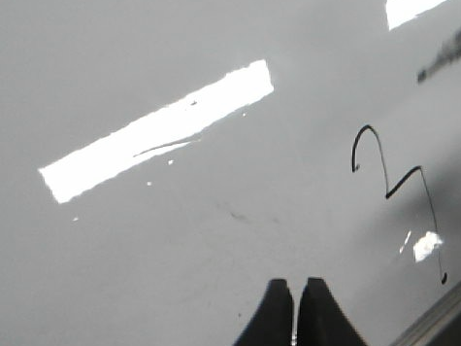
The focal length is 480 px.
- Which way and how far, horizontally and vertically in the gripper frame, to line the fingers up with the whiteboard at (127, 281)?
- 0.110 meters left, then 0.108 meters down.
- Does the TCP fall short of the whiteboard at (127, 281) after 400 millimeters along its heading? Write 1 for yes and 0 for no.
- 0
